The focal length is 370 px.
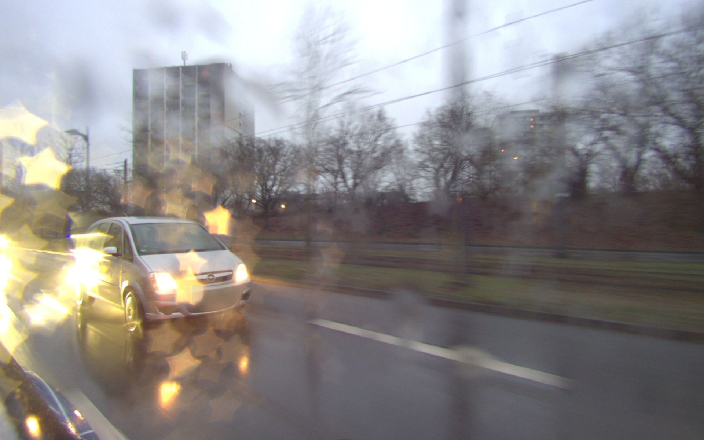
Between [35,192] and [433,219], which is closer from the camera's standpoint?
[433,219]

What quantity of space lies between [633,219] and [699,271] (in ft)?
58.6

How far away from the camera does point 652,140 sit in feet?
71.1

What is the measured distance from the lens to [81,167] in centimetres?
2286

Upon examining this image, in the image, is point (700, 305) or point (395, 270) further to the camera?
point (395, 270)

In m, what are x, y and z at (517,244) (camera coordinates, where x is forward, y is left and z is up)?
(24.91, -11.65, -1.68)

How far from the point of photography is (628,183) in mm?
27144

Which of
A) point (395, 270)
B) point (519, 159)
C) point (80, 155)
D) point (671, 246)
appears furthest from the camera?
point (519, 159)

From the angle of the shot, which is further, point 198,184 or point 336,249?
point 198,184

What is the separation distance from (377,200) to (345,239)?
8834mm

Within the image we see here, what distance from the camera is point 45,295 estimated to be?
310 inches

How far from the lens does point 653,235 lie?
2197cm

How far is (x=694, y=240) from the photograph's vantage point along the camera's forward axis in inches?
810

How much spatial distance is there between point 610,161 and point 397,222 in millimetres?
17314

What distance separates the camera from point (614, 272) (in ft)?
31.4

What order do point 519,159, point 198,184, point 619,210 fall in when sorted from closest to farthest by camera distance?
point 619,210 → point 519,159 → point 198,184

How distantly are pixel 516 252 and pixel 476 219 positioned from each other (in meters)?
4.75

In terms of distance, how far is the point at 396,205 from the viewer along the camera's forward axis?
3806 centimetres

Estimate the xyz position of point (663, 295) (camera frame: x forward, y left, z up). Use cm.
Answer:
(644, -558, -132)

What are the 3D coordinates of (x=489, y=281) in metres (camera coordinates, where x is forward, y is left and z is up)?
(8.39, -3.27, -1.40)

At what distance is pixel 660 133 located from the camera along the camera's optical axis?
21185 millimetres

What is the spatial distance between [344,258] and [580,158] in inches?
1150

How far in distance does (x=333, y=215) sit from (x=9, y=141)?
28.1 meters
